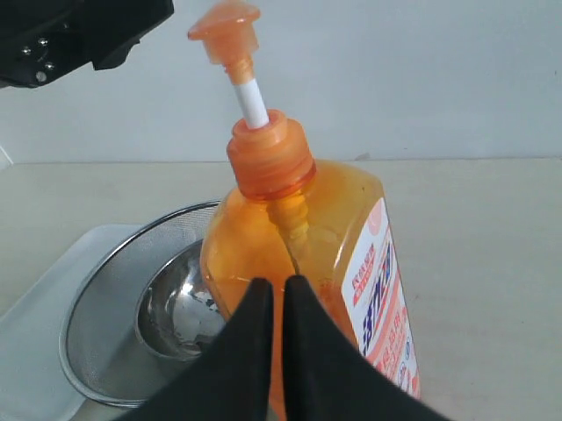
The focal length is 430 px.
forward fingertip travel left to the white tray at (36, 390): 22.8 cm.
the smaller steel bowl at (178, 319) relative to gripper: Left 9.1 cm / down 18.1 cm / forward 23.5 cm.
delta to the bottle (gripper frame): Right 1.0 cm / up 0.2 cm / forward 5.7 cm.
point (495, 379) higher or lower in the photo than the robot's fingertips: Lower.
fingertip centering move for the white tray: Left 23.2 cm / down 25.6 cm.
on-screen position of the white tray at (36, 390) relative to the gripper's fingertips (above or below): Below.
